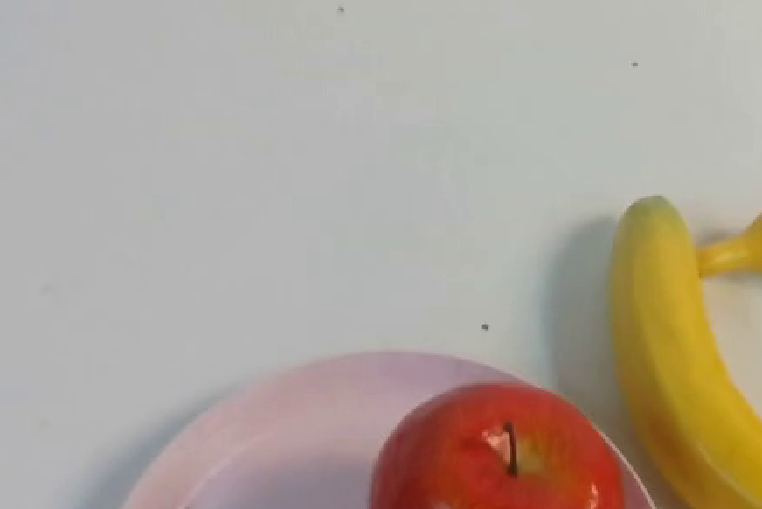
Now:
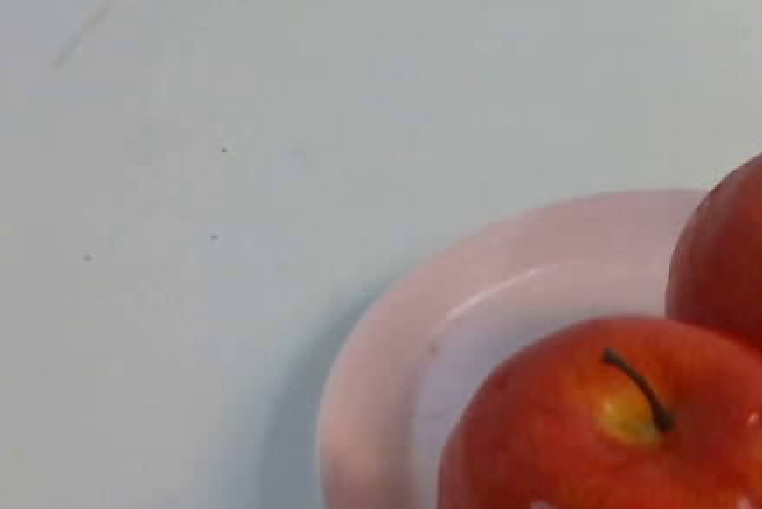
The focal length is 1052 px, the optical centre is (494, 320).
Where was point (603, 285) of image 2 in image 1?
[331, 432]
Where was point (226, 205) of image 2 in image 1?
out of view
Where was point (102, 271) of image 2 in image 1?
out of view
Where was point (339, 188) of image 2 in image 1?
[94, 326]
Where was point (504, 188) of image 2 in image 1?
[246, 321]
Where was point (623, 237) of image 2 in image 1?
[346, 388]
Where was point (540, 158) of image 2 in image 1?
[278, 285]
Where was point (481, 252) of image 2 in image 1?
[225, 421]
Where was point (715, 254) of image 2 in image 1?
[398, 501]
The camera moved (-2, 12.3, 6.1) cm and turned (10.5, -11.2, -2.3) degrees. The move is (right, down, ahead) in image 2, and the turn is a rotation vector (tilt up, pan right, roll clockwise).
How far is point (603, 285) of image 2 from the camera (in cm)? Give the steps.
Same point in image 1: (331, 432)
Lens distortion: small
Without the rotation = (331, 432) rotated by (-10.5, 11.2, 2.3) degrees = (528, 628)
Parallax in y = 628 − 285 = 343 px
Pixels from centre = 628 − 320 = 308 px
Depth = (focal length × move down − pixels from centre × move ahead) ÷ parallax = (1052 × 12.3 − 308 × 6.1) ÷ 343 = (12939.6 − 1878.8) ÷ 343 = 11060.8 ÷ 343 = 32.2 cm
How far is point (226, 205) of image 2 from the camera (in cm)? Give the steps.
Same point in image 1: out of view, so can't triangulate
Depth ≈ 36.5 cm
